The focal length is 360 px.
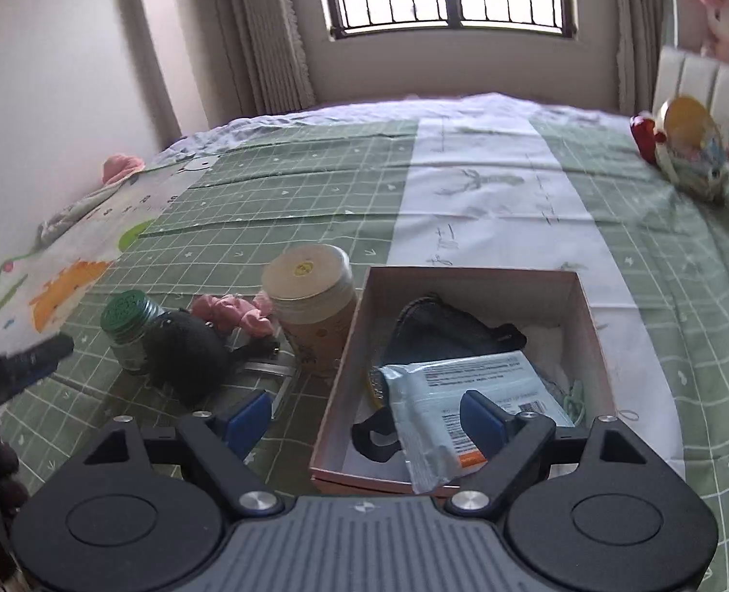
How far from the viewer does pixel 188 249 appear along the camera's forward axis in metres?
0.545

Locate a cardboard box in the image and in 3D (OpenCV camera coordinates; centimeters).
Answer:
(583,313), at (18.1, 1.3, 25.8)

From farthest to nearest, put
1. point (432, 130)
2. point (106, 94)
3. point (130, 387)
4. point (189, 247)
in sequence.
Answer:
point (106, 94), point (432, 130), point (189, 247), point (130, 387)

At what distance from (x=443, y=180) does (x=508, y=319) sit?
1.131 ft

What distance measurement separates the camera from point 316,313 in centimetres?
27.8

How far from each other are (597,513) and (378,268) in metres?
0.289

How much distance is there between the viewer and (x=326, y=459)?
21.3 centimetres

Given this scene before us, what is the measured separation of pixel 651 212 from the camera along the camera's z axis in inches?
17.72

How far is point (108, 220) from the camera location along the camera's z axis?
30.17 inches

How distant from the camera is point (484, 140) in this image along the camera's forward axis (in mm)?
716

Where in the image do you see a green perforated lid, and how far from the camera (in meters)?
[128,326], 0.309 meters

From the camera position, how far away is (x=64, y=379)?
358mm

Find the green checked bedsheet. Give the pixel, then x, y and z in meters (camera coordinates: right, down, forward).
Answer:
[288, 187], at (-0.146, -0.209, 0.660)

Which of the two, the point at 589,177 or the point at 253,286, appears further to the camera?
the point at 589,177

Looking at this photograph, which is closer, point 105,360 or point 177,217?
point 105,360

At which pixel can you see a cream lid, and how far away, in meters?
(311, 307), 0.274 meters

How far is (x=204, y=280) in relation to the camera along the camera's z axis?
1.538ft

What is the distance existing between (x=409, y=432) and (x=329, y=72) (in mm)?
2133

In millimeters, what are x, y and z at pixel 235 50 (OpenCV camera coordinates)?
(-766, -1480, 1696)

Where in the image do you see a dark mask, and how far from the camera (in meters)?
(436, 326), 0.288 meters

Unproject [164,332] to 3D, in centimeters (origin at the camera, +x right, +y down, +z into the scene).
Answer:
(-17.8, 3.1, 28.6)

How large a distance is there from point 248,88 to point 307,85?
0.386 m

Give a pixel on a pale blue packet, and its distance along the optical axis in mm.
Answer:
(432,395), 213 mm
